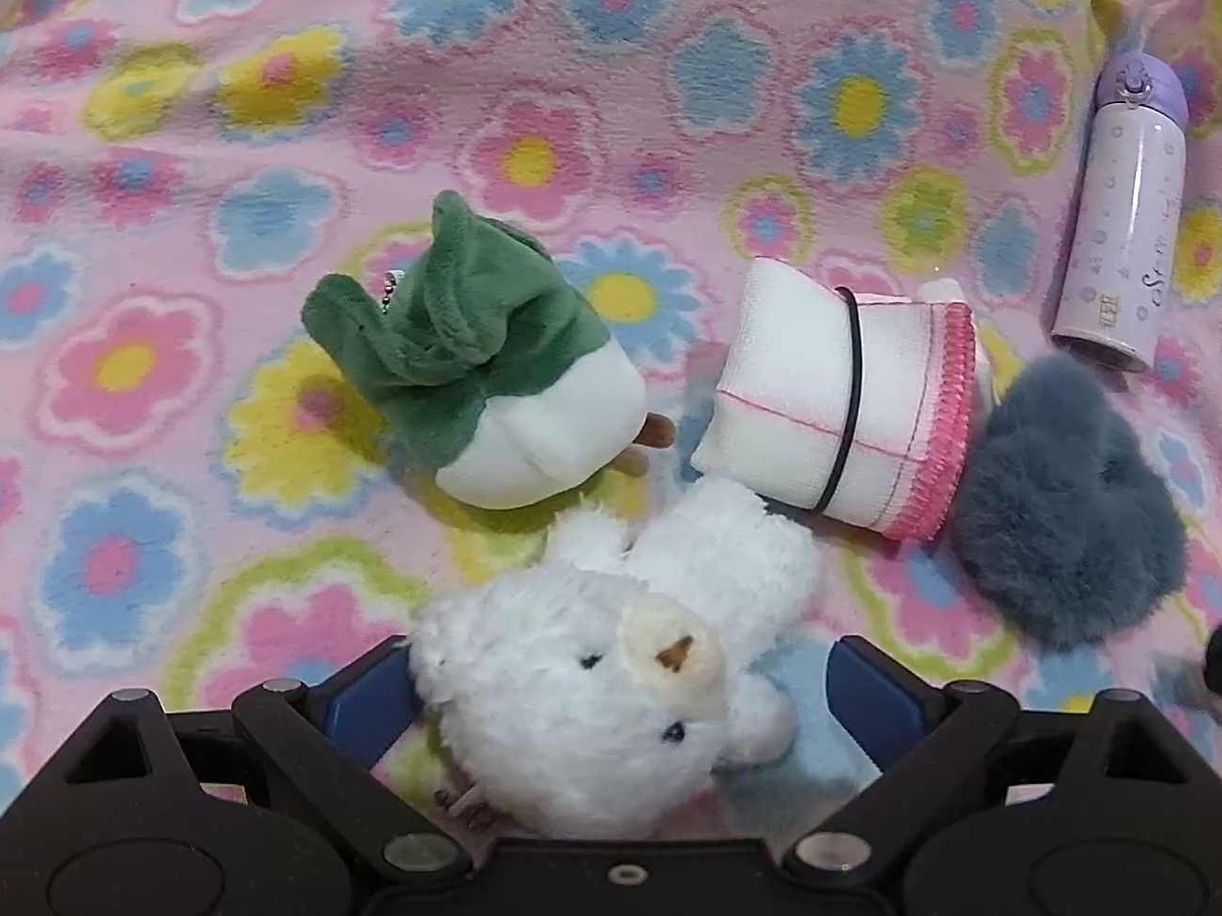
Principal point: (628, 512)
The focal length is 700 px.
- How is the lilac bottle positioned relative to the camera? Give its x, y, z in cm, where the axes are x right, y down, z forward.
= (25.4, -10.2, 29.1)
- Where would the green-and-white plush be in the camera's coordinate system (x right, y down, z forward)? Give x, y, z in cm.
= (-2.9, -2.3, 15.2)
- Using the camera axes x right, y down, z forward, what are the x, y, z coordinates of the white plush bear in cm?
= (-0.7, 3.4, 11.5)
